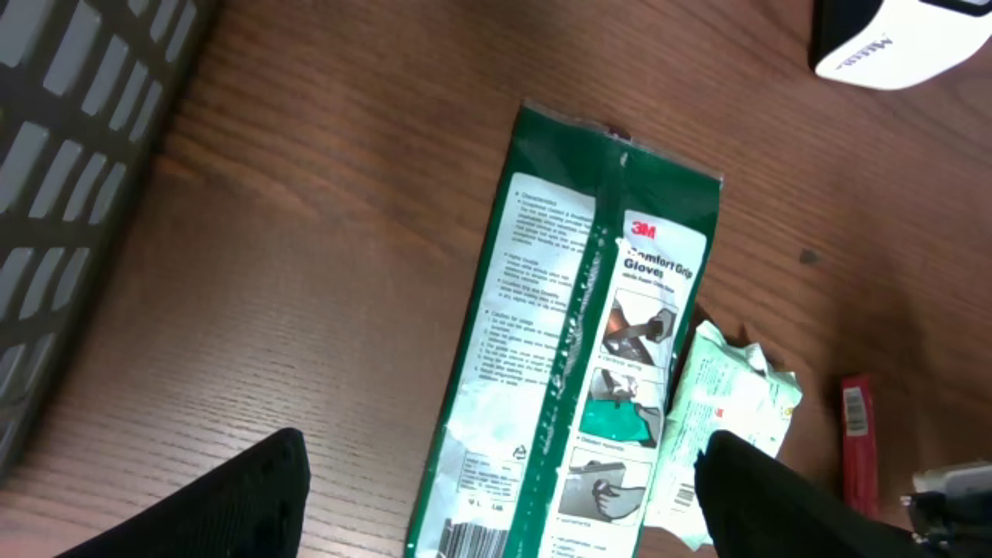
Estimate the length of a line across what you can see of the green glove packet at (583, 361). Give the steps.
Actual size ~ 12.7 cm
Edge pixels: (464, 330), (672, 385)
Size in the image = sqrt((672 - 464)**2 + (385 - 330)**2) = 215 px
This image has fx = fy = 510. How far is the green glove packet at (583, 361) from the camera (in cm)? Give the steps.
Depth = focal length * actual size / size in the image = 510 * 12.7 / 215 = 30.1 cm
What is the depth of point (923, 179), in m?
0.377
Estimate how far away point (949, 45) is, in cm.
31.5
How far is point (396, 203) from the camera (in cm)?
27.7
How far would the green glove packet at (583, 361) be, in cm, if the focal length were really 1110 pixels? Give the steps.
Depth = focal length * actual size / size in the image = 1110 * 12.7 / 215 = 65.6 cm
